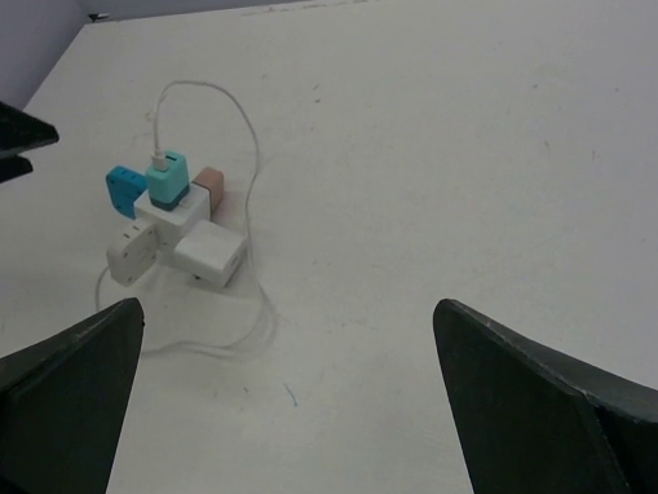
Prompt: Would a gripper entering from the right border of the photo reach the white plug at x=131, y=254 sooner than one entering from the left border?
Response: No.

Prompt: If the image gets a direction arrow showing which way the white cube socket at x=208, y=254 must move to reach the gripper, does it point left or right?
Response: Right.

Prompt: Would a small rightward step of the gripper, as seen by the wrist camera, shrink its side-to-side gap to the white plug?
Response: No.

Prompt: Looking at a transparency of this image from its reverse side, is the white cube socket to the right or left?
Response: Right.

